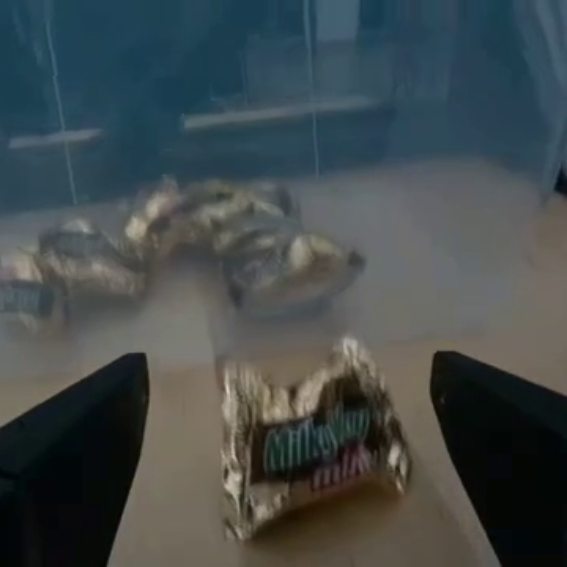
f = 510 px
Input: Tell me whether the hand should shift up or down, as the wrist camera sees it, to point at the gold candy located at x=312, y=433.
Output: down
